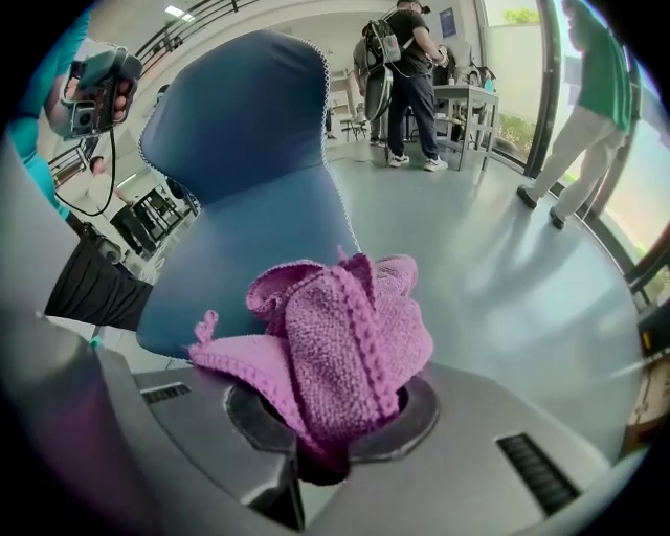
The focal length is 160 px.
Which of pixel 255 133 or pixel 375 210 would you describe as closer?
pixel 255 133

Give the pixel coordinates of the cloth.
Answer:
(340, 339)

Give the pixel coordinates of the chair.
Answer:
(240, 210)

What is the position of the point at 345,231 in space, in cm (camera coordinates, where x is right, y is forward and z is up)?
(1.0, 19.5, 4.2)

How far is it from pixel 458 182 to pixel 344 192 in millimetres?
939

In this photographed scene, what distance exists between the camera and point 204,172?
281mm

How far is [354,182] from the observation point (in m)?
1.232

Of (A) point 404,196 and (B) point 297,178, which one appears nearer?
(B) point 297,178

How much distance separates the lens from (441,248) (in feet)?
2.269

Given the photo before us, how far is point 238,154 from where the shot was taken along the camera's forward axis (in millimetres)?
277

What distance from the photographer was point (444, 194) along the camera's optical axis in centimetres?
93.6

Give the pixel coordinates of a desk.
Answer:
(467,92)

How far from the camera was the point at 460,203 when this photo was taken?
85.6 cm

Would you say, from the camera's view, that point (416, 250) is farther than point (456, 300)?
Yes

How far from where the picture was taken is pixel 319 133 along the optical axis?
0.923 ft

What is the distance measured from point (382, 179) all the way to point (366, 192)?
9.92 inches

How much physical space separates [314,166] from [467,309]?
0.716m

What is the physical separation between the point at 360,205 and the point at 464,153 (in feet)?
3.696

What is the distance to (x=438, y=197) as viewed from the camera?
0.924 m

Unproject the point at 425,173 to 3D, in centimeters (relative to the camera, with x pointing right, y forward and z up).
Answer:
(77.0, 116.5, 81.1)
